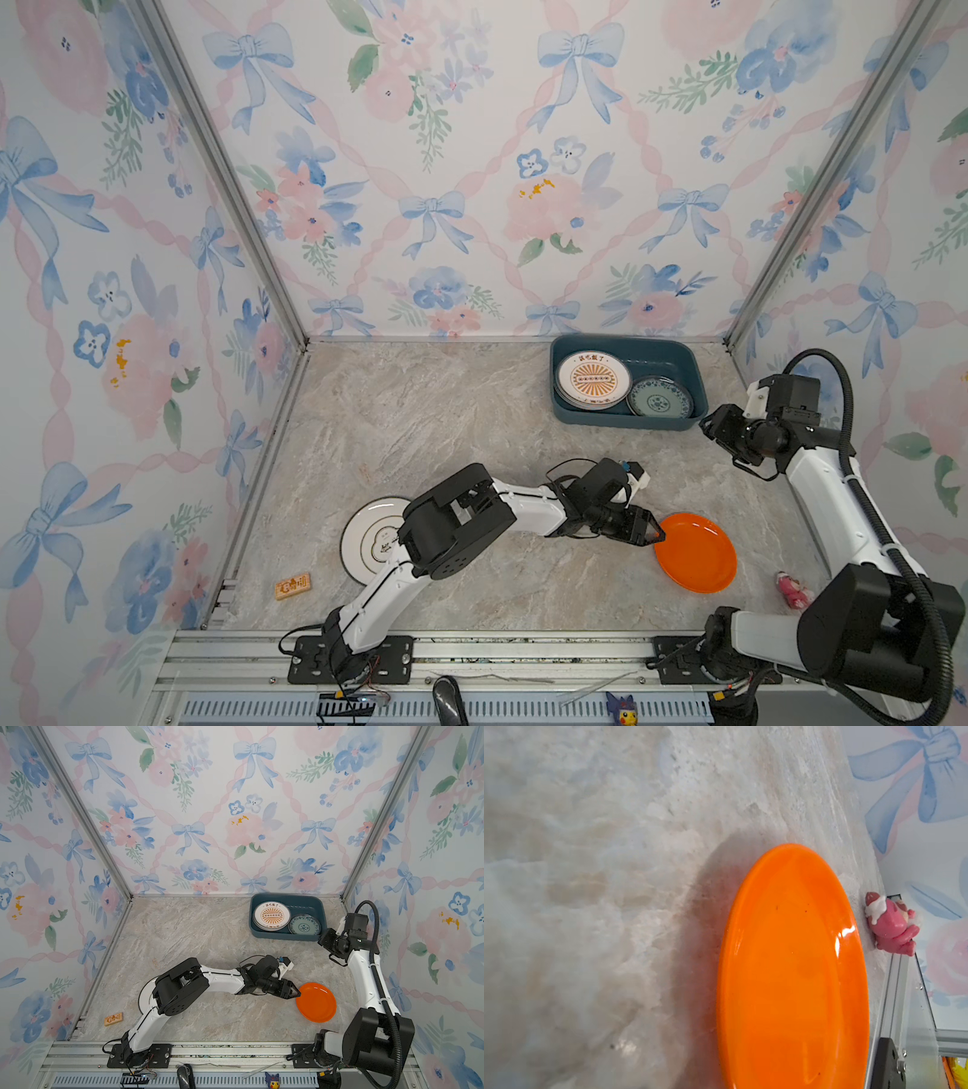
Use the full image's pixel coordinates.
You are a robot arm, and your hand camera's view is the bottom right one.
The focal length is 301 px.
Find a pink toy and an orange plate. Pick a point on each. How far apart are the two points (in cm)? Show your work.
Pink toy: pixel (891, 923), depth ~ 27.6 cm
Orange plate: pixel (791, 997), depth ~ 16.4 cm
Offset across the image ~ 11.6 cm
Depth offset = 27.6 - 16.4 = 11.2 cm
Straight-line distance = sqrt(offset across the image**2 + depth offset**2) = sqrt(11.6**2 + 11.2**2) = 16.1 cm
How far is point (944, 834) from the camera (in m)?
0.35
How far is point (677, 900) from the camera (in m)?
0.12
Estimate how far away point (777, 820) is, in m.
0.18
